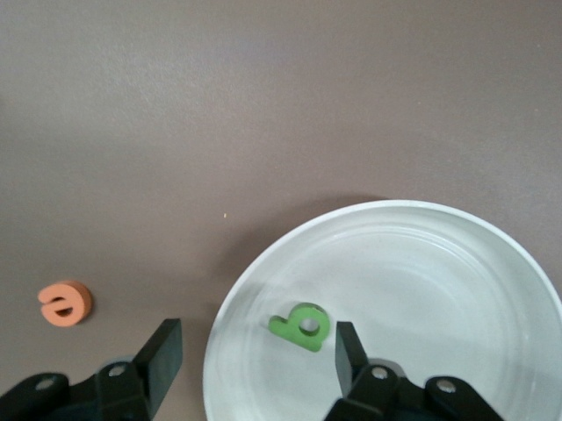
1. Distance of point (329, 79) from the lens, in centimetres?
Roughly 18.8cm.
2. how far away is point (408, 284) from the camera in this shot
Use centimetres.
Roughly 19.3cm.
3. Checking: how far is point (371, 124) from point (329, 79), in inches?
Roughly 1.3in.
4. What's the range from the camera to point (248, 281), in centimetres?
Roughly 17.5cm.
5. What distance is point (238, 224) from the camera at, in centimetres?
Roughly 19.6cm.
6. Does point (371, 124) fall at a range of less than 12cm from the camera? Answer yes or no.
No.
